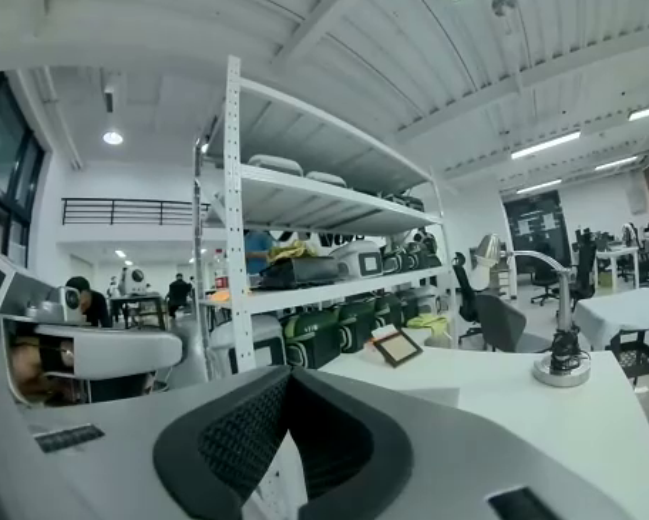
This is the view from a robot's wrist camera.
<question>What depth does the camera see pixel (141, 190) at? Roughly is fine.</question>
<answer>around 4.4m</answer>
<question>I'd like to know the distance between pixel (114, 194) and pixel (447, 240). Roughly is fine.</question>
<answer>around 7.2m</answer>
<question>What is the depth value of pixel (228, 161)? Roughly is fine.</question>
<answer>around 0.6m</answer>
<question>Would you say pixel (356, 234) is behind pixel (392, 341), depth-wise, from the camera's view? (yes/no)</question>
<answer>yes</answer>
